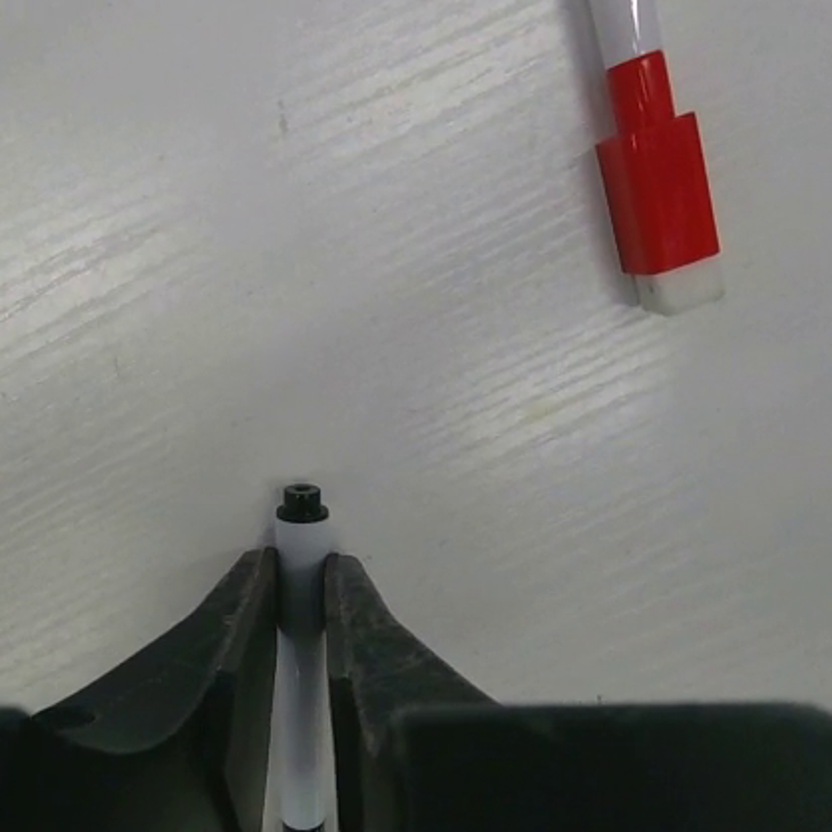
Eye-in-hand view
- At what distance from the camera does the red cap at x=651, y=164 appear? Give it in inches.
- 4.9 inches
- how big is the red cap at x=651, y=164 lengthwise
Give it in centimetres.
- 3.3 centimetres
